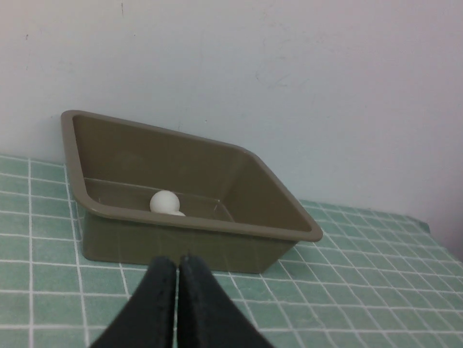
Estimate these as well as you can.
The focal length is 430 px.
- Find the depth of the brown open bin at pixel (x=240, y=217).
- 0.64 m, roughly.
